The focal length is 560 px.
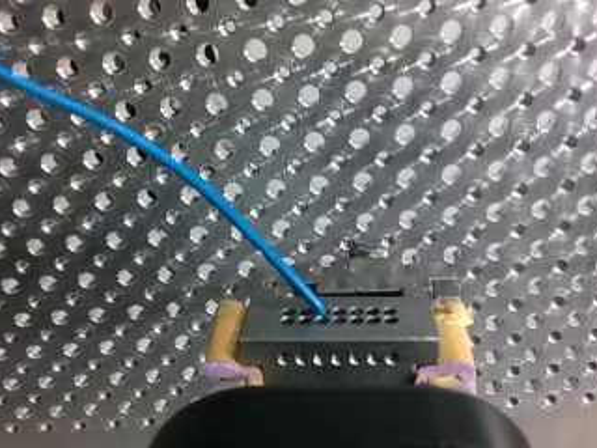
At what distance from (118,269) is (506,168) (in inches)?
8.70

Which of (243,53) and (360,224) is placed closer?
(243,53)

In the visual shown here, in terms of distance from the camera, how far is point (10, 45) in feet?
0.923

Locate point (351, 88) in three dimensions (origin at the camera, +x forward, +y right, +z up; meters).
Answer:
(0.274, 0.026, 0.066)

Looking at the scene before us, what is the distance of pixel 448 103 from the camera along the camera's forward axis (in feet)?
0.889

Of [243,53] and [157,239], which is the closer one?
[243,53]

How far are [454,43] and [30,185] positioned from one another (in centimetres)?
23.0

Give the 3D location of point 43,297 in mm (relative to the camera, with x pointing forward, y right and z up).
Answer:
(339, -148, -43)

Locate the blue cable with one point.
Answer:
(172, 163)

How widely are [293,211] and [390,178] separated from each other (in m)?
0.055

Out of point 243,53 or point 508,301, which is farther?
point 508,301

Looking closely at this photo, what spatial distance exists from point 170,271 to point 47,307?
0.252ft

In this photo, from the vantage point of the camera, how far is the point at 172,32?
0.897ft

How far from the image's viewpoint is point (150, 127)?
293mm

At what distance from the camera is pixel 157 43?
0.276m

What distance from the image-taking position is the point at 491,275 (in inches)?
12.03

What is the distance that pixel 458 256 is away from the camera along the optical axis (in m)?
0.304

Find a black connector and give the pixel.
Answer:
(338, 344)

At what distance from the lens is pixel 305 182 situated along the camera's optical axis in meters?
0.296
